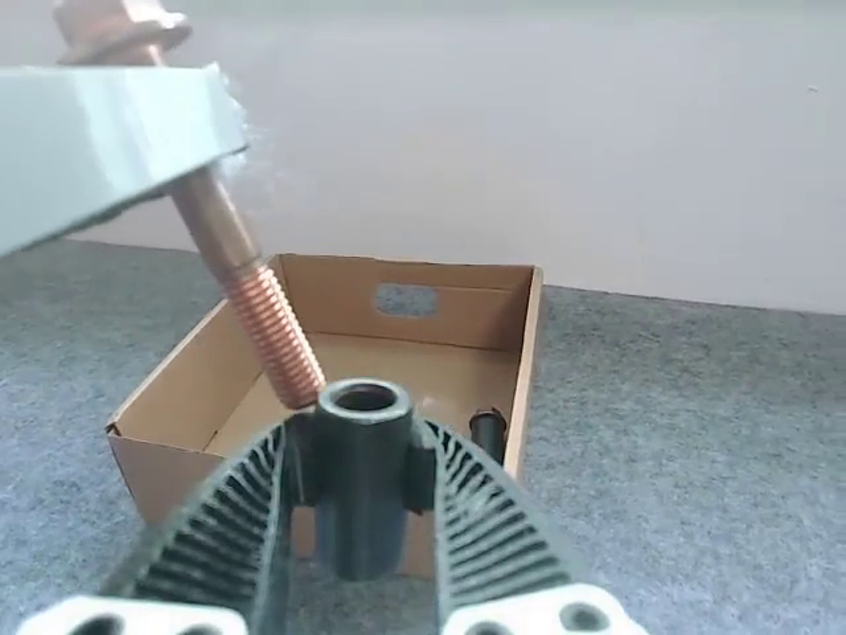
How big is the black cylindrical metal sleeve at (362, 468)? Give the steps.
Real size ≈ 3.9 cm
Opposite edges: (362, 379), (362, 578)
Size in pixels = 578 - 379 = 199 px
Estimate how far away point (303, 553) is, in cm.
27.9
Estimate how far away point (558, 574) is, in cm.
8.1
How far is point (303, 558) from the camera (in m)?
0.282
